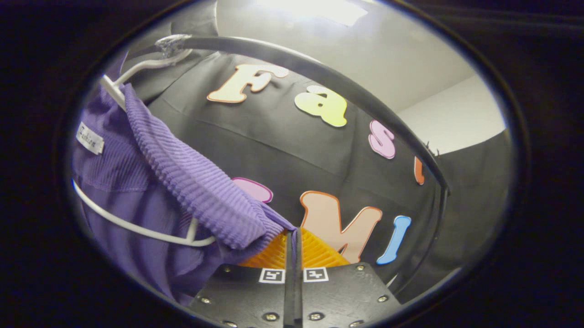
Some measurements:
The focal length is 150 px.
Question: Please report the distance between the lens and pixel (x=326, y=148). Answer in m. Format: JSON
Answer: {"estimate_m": 0.478}

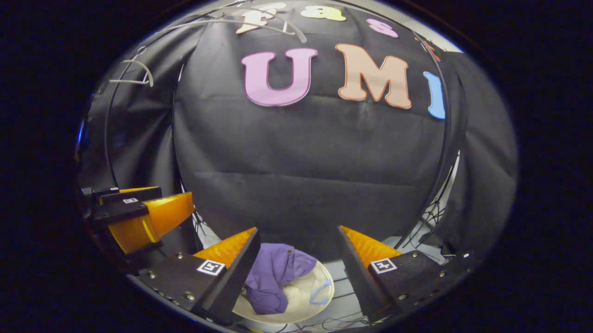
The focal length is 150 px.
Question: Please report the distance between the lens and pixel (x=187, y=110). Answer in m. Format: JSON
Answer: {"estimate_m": 0.441}

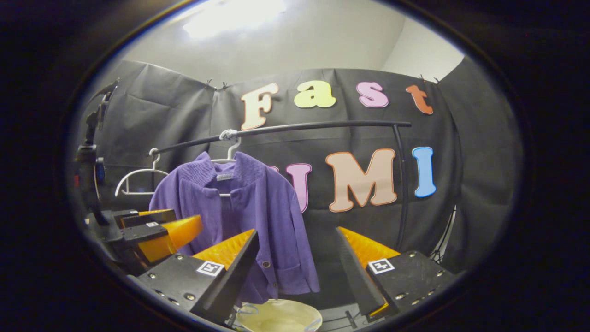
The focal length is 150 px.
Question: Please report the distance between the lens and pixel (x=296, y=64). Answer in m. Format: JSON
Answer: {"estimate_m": 0.809}

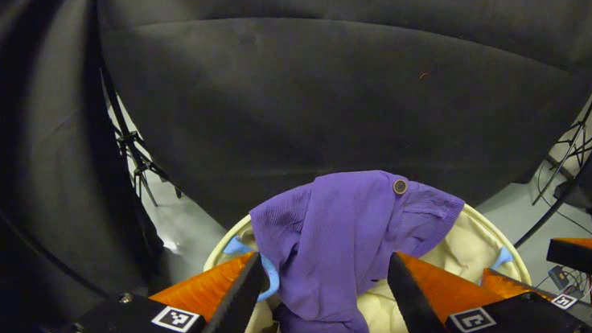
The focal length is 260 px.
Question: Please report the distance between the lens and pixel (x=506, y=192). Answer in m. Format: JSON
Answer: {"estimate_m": 0.881}

